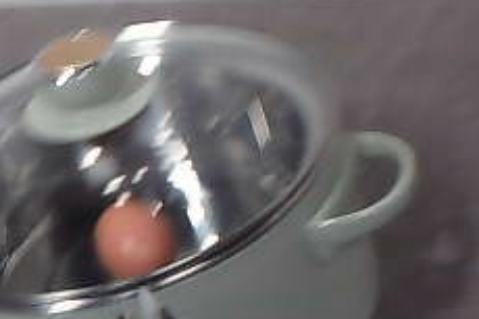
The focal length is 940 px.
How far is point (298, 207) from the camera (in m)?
0.412
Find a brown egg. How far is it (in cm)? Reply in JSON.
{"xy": [134, 238], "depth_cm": 49.8}
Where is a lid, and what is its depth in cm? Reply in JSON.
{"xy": [111, 159], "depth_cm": 56.2}
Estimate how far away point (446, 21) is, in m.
0.754
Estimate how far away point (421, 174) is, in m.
0.610
